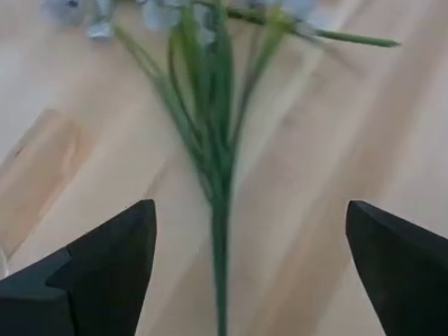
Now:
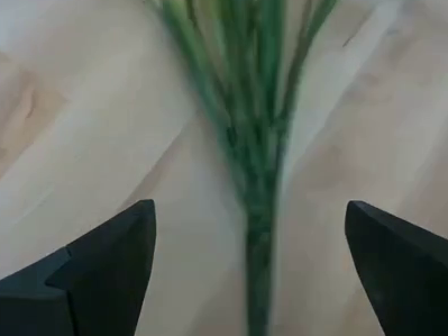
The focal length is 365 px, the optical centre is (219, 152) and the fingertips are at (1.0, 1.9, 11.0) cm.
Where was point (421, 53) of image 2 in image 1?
[336, 87]
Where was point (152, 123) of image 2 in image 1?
[151, 153]
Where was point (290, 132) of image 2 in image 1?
[238, 152]
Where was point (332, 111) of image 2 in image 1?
[272, 134]
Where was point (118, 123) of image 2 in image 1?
[130, 154]
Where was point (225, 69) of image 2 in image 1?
[195, 114]
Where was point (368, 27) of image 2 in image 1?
[300, 70]
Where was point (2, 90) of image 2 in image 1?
[58, 135]
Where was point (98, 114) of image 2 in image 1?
[118, 148]
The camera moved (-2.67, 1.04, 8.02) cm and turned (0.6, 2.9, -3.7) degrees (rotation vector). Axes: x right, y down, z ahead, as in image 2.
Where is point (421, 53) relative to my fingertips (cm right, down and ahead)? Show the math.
Match in image 1: (336, 87)
Lens distortion: small
With the camera's turn undone = (336, 87) rotated by (-0.6, -2.9, 3.7) degrees = (320, 99)
Disparity in x = 320 - 421 = -101 px
Pixels from centre = 320 - 219 = 101 px
Depth = (focal length * move right - pixels from centre * move ahead) / disparity = (365 * (-2.67) - 101 * 8.02) / (-101) = (-974.55 - 810.02) / (-101) = -1784.57 / (-101) = 17.7 cm
Right of the camera = (x - centre x) * depth / focal length = (421 - 219) * 17.7 / 365 = 9.8 cm
Down from the camera = (y - centre y) * depth / focal length = (53 - 152) * 17.7 / 365 = -4.8 cm
From the fingertips = (right, down, depth) - fingertips = (9.8, -4.8, 17.7) - (1.0, 1.9, 11.0) = (8.8, -6.7, 6.7) cm
Between the fingers? no
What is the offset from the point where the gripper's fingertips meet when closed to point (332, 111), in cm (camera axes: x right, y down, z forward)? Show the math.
Match in image 1: (272, 134)
Lens distortion: small
With the camera's turn undone = (272, 134) rotated by (-0.6, -2.9, 3.7) degrees = (254, 141)
Disparity in x = 254 - 332 = -78 px
Pixels from centre = 254 - 219 = 35 px
Depth = (focal length * move right - pixels from centre * move ahead) / disparity = (365 * (-2.67) - 35 * 8.02) / (-78) = (-974.55 - 280.7) / (-78) = -1255.25 / (-78) = 16.1 cm
Right of the camera = (x - centre x) * depth / focal length = (332 - 219) * 16.1 / 365 = 5.0 cm
Down from the camera = (y - centre y) * depth / focal length = (111 - 152) * 16.1 / 365 = -1.8 cm
From the fingertips = (right, down, depth) - fingertips = (5.0, -1.8, 16.1) - (1.0, 1.9, 11.0) = (4.0, -3.7, 5.1) cm
Between the fingers? no
